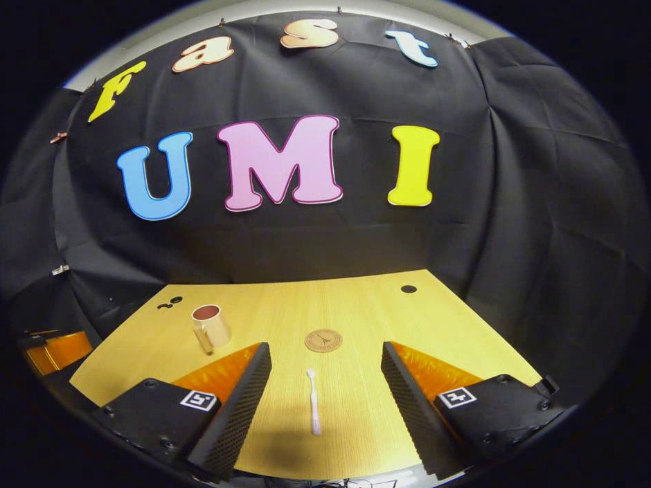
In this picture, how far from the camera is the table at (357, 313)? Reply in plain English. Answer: The z-distance from the camera to the table at (357, 313) is 58.5 cm.
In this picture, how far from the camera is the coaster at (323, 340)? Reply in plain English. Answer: The z-distance from the camera to the coaster at (323, 340) is 47.8 cm.
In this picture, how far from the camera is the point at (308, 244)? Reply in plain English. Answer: The z-distance from the camera to the point at (308, 244) is 73.0 cm.
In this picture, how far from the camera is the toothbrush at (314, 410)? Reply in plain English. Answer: The z-distance from the camera to the toothbrush at (314, 410) is 27.7 cm.
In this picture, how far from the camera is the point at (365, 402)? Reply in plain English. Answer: The z-distance from the camera to the point at (365, 402) is 29.1 cm.
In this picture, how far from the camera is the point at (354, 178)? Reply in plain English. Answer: The z-distance from the camera to the point at (354, 178) is 65.0 cm.
